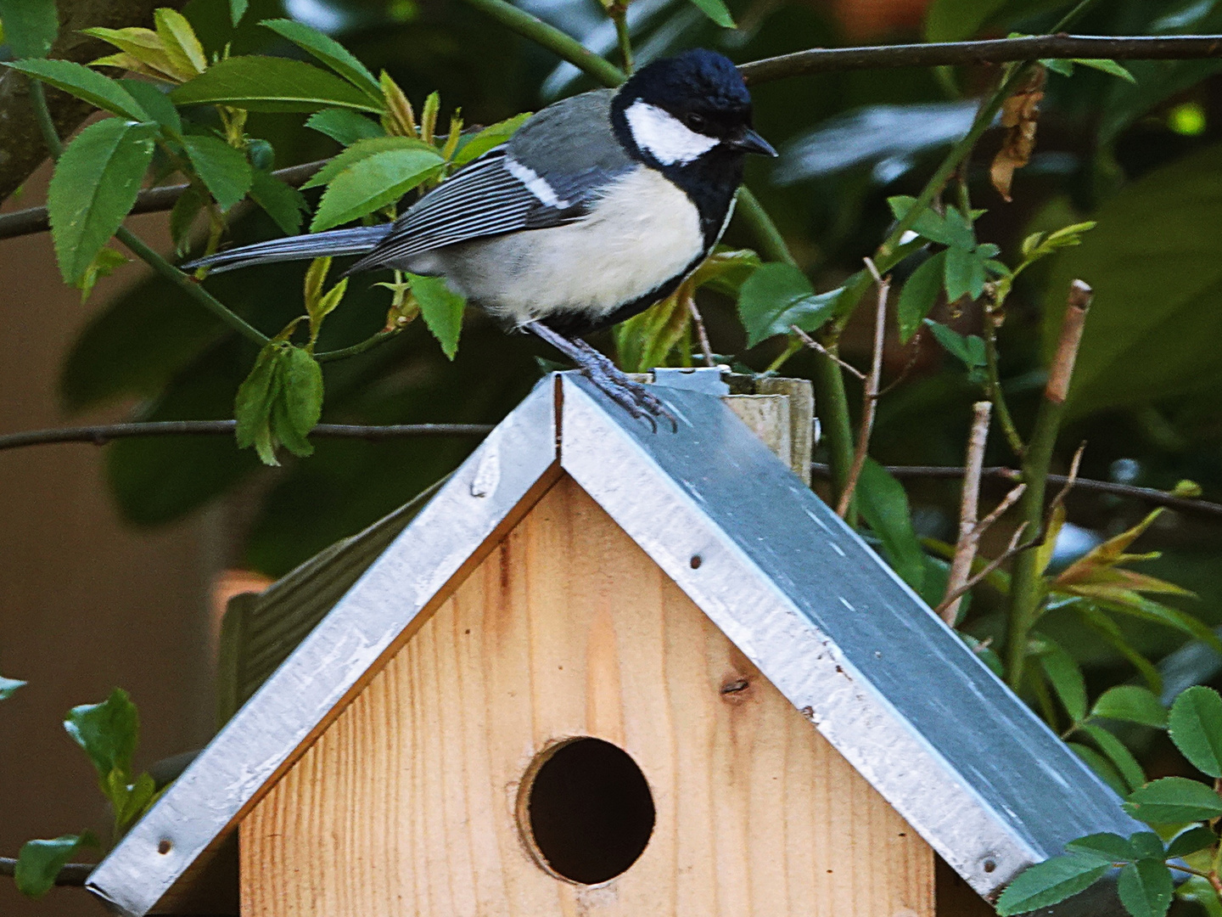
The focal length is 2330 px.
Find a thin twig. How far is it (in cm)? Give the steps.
Position in the image: (868, 392)
Edge pixels: (843, 517), (888, 278)
Apparent span = sqrt((888 - 843)^2 + (517 - 278)^2) = 243 px
Physical span: about 5.9 cm
Distance from the camera = focal length * physical span / apparent span = 2330 * 5.9 / 243 = 56.6 cm
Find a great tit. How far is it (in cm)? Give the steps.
Position in the image: (574, 210)
Edge pixels: (188, 264), (765, 142)
Apparent span = sqrt((765 - 188)^2 + (264 - 142)^2) = 590 px
Physical span: about 14.2 cm
Distance from the camera = focal length * physical span / apparent span = 2330 * 14.2 / 590 = 56.1 cm
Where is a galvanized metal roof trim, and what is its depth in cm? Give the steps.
Position in the image: (815, 636)
Edge pixels: (566, 377), (1060, 851)
Apparent span = sqrt((1060 - 566)^2 + (851 - 377)^2) = 685 px
Physical span: about 13.4 cm
Distance from the camera = focal length * physical span / apparent span = 2330 * 13.4 / 685 = 45.6 cm
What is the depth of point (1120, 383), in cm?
73.4
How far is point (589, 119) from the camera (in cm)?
57.6
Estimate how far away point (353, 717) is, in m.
0.493
